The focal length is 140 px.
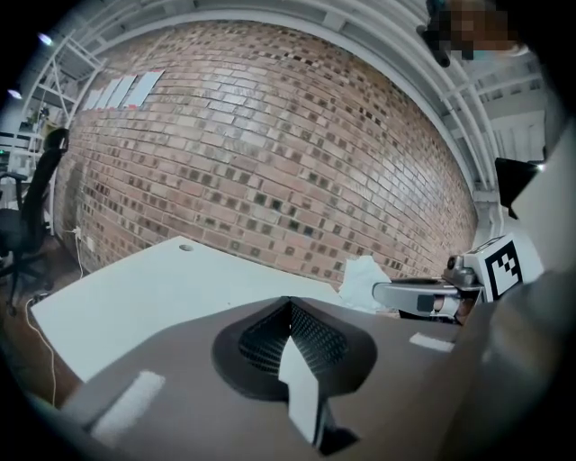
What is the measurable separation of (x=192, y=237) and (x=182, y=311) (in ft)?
1.42

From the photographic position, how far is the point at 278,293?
0.45m

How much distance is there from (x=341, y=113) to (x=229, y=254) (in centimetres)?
93.2

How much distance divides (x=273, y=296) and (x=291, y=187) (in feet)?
1.49

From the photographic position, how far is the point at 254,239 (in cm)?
60.9

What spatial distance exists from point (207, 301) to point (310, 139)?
74.1cm

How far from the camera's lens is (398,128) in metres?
0.64

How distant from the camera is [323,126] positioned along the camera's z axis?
57.2 centimetres

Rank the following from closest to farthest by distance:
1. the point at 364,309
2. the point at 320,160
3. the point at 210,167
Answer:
1. the point at 364,309
2. the point at 210,167
3. the point at 320,160

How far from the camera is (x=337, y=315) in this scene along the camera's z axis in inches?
2.91

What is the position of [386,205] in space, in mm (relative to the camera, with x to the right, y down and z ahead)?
(589, -144, 698)

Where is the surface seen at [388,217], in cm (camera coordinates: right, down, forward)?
(61.2, -7.5, 71.2)

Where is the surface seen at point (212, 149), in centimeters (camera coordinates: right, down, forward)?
(-33.7, -36.1, 51.4)

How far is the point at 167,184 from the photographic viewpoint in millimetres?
500

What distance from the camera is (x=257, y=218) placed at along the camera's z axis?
0.60 metres

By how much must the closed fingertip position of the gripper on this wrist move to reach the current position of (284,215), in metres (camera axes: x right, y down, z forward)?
(-0.021, -0.118, 0.504)

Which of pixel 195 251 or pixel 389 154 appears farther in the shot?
pixel 389 154

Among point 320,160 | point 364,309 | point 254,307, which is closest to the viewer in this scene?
point 254,307

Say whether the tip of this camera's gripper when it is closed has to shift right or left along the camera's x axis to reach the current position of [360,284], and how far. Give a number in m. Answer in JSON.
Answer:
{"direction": "right", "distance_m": 0.090}

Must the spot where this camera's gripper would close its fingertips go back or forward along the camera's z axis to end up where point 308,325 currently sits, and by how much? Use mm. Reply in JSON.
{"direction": "back", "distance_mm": 31}

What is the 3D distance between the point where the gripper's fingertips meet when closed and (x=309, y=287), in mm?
519

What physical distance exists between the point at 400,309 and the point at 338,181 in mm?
622

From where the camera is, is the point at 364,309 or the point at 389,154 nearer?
the point at 364,309

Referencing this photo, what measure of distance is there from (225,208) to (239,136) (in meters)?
0.34

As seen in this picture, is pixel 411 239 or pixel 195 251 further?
pixel 411 239

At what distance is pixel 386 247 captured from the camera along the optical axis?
2.435 ft

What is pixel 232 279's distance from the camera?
41.7 cm
